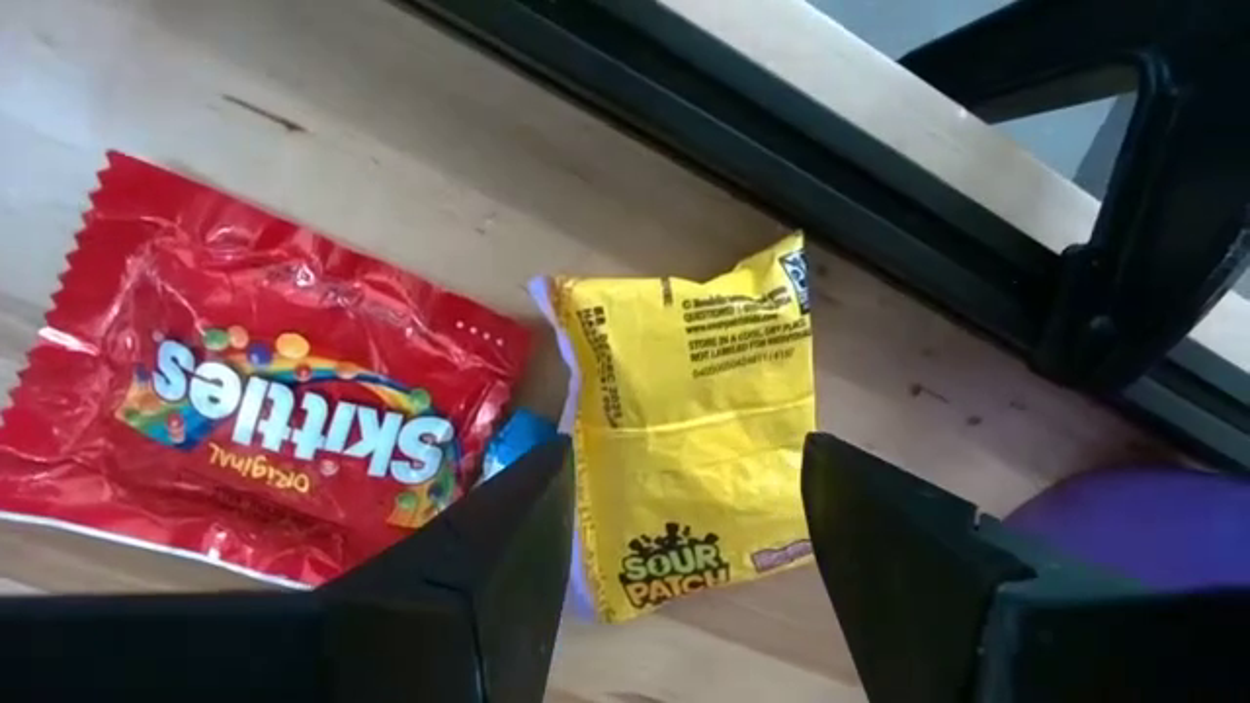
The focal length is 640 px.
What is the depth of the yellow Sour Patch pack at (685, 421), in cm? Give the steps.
True span ≈ 6.7 cm
Opposite edges: (668, 277), (705, 589)
Span in the image = √((705 − 668)² + (589 − 277)²) = 314 px
Depth = focal length × true span ÷ span in the image = 640 × 6.7 ÷ 314 = 13.7 cm
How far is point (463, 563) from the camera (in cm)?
6.3
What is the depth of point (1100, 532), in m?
0.147
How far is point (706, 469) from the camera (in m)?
0.128
